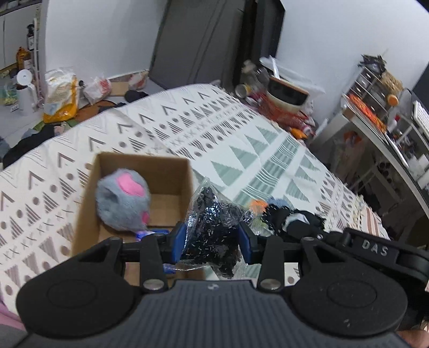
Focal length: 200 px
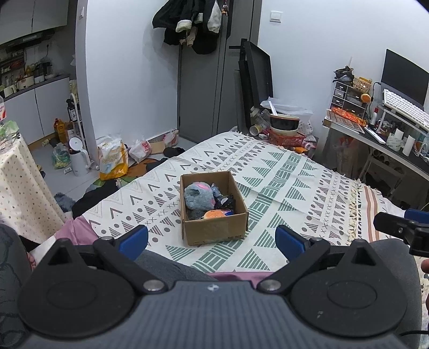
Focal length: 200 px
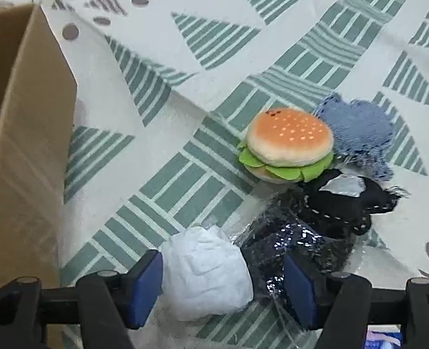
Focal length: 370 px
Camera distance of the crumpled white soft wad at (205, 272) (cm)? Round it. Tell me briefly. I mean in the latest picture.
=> It's about 17 centimeters away.
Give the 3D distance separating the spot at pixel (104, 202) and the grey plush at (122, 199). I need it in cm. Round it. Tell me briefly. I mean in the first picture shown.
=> roughly 4 centimeters
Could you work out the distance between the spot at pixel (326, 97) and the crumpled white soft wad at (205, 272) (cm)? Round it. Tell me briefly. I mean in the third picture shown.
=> Around 15 centimeters, point to point.
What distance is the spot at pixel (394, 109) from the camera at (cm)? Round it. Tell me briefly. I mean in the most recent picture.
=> Somewhere near 27 centimeters.
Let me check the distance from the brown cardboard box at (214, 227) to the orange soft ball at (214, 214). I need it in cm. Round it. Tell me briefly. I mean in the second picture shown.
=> Just about 4 centimeters.
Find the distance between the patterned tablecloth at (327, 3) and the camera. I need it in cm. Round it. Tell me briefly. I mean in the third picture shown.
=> Around 33 centimeters.
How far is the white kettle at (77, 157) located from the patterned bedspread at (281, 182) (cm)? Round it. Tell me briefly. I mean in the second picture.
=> My estimate is 143 centimeters.
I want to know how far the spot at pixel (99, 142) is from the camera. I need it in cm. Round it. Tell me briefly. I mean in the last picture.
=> Close to 24 centimeters.
